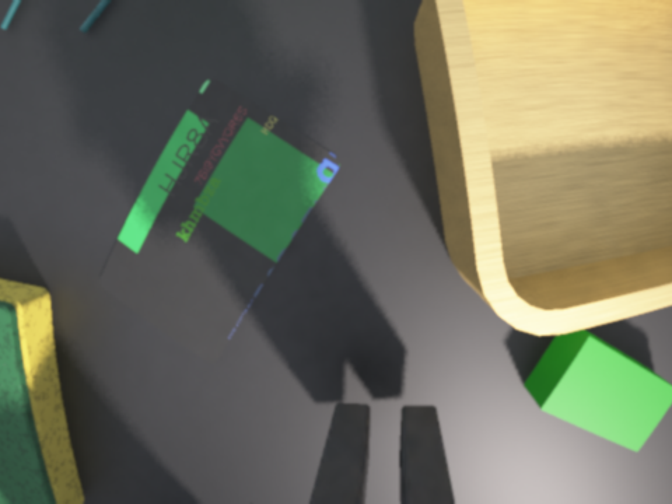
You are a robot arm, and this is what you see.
How far off is the block at x=599, y=388 from whoever took this picture? No need to be exact. 0.13 m
What is the depth value of the tray at x=609, y=151? No need to be exact. 0.13 m
the camera and the card at x=214, y=219 more than 0.08 m apart? Answer yes or no. yes
distance from camera to pixel x=541, y=37? No need to be exact. 0.13 m
